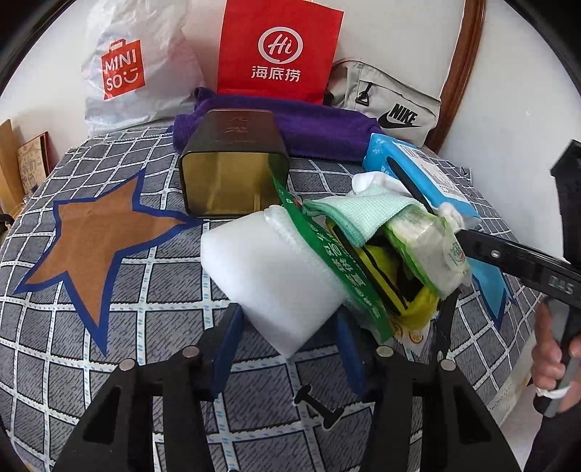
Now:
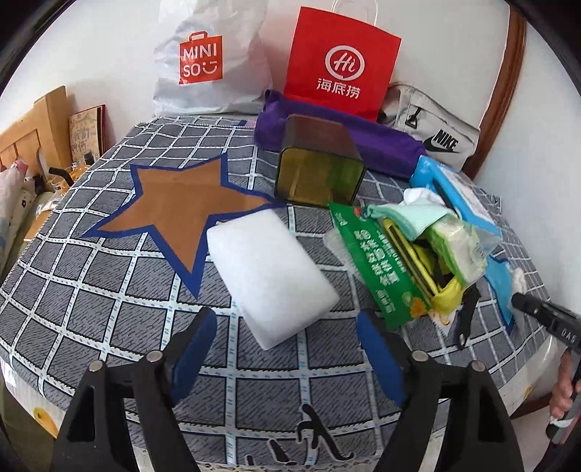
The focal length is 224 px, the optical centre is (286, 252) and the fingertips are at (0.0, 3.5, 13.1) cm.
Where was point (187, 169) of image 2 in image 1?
[102, 197]
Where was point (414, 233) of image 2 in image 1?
[362, 237]
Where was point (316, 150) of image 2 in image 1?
[220, 150]
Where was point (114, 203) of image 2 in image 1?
[38, 250]
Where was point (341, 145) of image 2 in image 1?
[260, 138]
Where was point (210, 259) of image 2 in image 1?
[114, 307]
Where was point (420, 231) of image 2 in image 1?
[371, 233]
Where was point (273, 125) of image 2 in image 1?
[189, 127]
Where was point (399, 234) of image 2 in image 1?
[344, 236]
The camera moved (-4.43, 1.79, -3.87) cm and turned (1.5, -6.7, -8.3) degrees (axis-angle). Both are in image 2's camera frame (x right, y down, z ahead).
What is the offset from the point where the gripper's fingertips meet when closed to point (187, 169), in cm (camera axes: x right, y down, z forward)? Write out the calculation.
Same point in image 1: (102, 197)
Lens distortion: too large to triangulate
Depth ≈ 22.9 cm
Right of the camera ≈ -11.6 cm
Down from the camera ≈ -9.7 cm
From the fingertips = (right, down, depth) − fingertips = (-11.6, -9.7, 22.9) − (0.0, 3.5, 13.1) = (-11.6, -13.2, 9.8) cm
Is that point where the fingertips would close? no
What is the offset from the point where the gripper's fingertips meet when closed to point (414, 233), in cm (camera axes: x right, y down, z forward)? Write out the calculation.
Same point in image 1: (362, 237)
Lens distortion: too large to triangulate
Depth ≈ 15.2 cm
Right of the camera ≈ 9.9 cm
Down from the camera ≈ -1.5 cm
From the fingertips = (right, down, depth) − fingertips = (9.9, -1.5, 15.2) − (0.0, 3.5, 13.1) = (9.9, -5.0, 2.1) cm
Is that point where the fingertips would close? no
